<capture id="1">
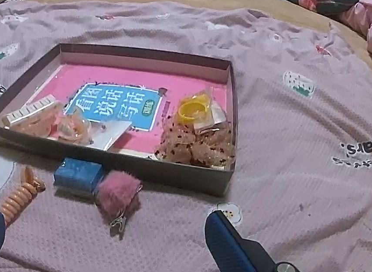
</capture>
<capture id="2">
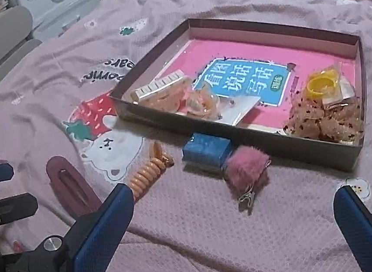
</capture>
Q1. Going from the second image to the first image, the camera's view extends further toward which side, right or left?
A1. Right.

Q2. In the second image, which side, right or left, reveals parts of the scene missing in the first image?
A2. Left.

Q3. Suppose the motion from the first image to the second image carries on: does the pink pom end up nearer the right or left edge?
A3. Right.

